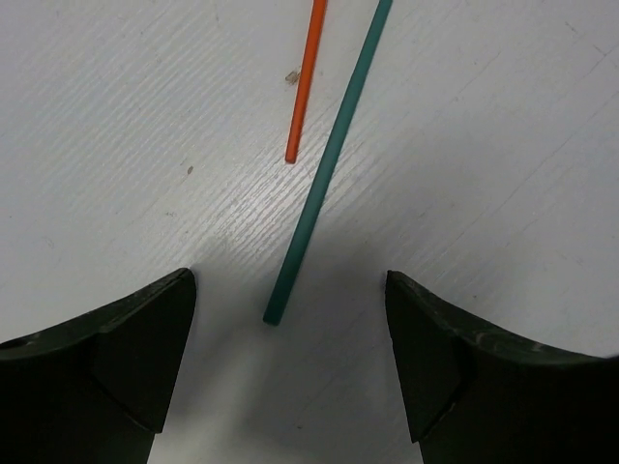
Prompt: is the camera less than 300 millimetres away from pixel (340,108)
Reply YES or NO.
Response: YES.

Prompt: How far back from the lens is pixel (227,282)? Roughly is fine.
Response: 152 millimetres.

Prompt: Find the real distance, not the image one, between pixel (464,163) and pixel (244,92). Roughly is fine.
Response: 92 millimetres.

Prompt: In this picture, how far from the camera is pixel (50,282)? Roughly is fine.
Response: 153 millimetres.

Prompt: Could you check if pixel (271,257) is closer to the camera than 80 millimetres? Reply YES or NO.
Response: NO.

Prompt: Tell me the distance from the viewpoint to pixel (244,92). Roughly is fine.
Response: 150 millimetres.

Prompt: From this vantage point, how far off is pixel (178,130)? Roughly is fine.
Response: 150 millimetres.

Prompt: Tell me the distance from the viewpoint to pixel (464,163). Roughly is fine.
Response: 149 millimetres.

